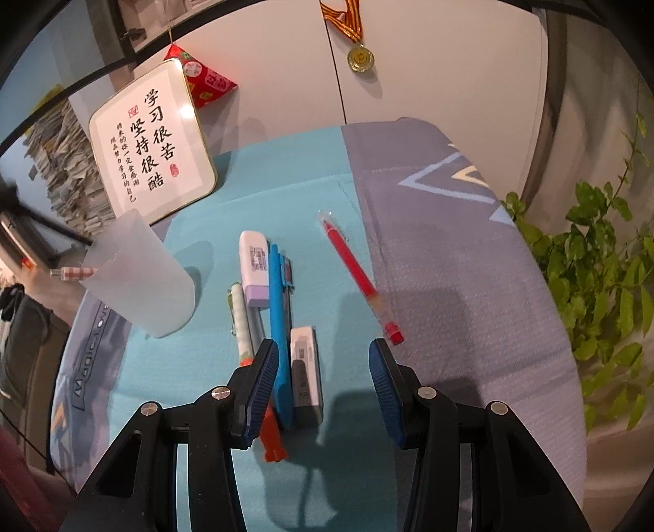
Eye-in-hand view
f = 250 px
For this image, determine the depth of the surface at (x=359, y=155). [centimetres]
30.0 centimeters.
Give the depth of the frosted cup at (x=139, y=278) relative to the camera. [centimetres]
14.7 centimeters.
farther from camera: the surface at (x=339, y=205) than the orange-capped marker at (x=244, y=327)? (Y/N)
Y.
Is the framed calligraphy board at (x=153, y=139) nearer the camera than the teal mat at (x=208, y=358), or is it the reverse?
The teal mat.
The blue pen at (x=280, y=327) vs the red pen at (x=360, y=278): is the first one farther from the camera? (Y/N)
N.
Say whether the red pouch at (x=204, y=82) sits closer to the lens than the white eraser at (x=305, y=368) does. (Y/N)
N.
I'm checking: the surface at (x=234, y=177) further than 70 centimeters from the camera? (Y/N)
N.
